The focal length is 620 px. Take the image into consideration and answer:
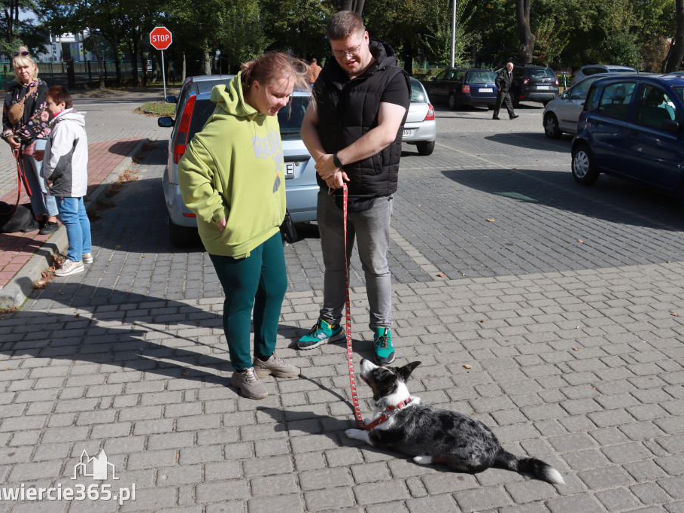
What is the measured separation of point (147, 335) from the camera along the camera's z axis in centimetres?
471

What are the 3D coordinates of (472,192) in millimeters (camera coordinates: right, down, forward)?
(2055, -1009, 9728)

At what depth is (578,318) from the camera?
5026 millimetres

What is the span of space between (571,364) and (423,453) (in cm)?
160

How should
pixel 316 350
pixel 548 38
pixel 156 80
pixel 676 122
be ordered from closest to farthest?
1. pixel 316 350
2. pixel 676 122
3. pixel 548 38
4. pixel 156 80

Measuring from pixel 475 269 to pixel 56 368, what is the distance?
3.85 metres

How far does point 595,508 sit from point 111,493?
2.28 m

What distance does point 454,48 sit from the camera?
105 ft

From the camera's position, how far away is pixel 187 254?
6693mm

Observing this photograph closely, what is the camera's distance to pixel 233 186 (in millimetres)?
3388

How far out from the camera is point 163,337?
4.67m

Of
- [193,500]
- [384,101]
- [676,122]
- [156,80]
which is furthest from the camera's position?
[156,80]

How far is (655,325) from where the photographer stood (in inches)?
192

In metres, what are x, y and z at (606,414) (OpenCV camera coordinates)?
(1.56, 0.94, 3.64)

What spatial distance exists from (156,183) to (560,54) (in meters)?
38.9

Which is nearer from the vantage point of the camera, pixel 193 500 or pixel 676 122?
pixel 193 500

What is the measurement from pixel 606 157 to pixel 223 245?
305 inches

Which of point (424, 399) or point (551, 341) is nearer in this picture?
point (424, 399)

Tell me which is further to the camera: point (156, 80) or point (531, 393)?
point (156, 80)

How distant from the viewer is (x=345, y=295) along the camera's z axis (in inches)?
175

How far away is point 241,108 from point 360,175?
34.9 inches

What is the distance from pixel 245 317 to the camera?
371 cm

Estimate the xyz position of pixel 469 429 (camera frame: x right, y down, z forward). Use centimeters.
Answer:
(64, 87, 311)
